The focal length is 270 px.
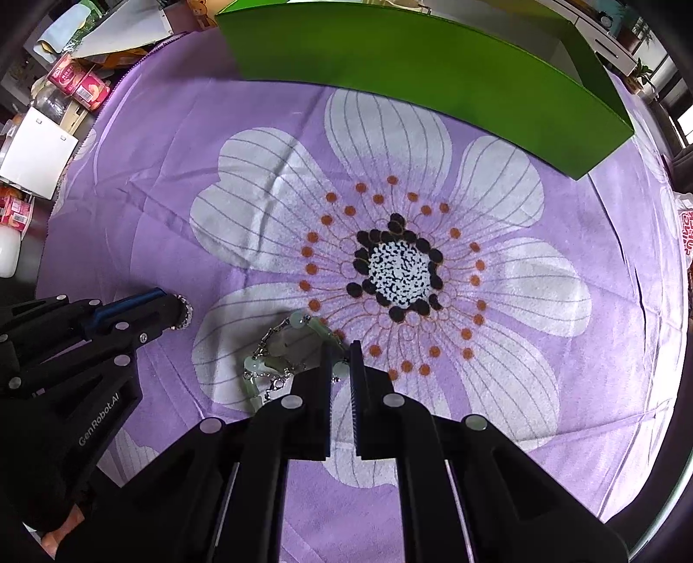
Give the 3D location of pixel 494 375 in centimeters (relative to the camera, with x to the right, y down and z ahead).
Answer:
(8.2, 5.0, 12.0)

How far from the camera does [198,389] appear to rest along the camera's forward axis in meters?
0.13

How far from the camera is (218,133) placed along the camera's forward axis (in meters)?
0.15

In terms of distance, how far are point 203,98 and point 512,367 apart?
295mm

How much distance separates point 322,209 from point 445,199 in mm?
68

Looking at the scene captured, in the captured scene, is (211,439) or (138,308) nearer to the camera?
(211,439)

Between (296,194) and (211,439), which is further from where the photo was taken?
(296,194)

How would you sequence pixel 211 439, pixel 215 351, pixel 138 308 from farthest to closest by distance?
pixel 215 351, pixel 138 308, pixel 211 439

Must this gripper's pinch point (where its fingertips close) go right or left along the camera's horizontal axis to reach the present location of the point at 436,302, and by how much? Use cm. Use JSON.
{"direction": "right", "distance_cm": 4.6}

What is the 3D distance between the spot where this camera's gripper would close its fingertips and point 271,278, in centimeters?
5.5

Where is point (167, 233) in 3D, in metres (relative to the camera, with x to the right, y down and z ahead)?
(-0.114, -0.032, 0.146)

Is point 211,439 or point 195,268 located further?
point 195,268

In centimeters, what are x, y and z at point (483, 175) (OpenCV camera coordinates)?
(8.5, -6.5, 13.7)

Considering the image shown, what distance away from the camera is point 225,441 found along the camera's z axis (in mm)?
59

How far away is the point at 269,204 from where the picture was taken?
14.3 cm

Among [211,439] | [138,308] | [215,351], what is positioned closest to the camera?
[211,439]

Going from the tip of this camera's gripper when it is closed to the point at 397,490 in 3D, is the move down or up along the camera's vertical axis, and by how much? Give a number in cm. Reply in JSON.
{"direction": "down", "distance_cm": 8.2}

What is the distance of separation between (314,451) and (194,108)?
0.801ft

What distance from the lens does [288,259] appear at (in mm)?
137

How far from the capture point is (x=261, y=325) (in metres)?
0.13

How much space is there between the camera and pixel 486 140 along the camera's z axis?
140 millimetres

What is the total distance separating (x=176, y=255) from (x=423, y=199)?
0.495 feet

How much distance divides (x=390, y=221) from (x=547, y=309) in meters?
0.11

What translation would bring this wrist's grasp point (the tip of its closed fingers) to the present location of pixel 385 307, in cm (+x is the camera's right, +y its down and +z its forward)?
(2.0, -2.4, 0.1)

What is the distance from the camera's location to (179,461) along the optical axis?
4.7cm

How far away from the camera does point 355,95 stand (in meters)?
0.15

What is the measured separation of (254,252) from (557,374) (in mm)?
193
